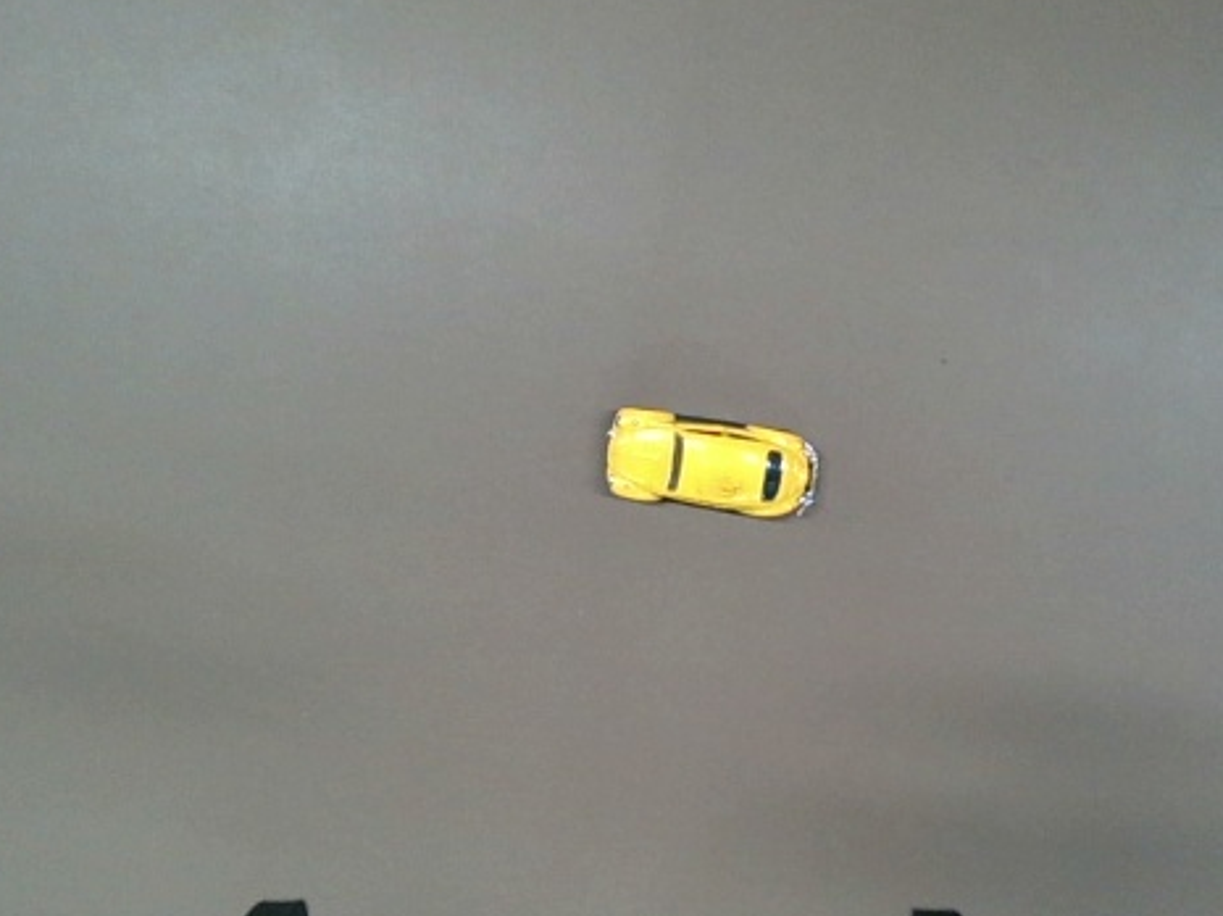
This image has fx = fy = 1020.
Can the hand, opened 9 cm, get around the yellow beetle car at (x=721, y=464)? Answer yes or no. yes
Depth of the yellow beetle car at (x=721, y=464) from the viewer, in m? 0.514 m
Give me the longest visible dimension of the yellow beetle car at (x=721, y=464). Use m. 0.110 m
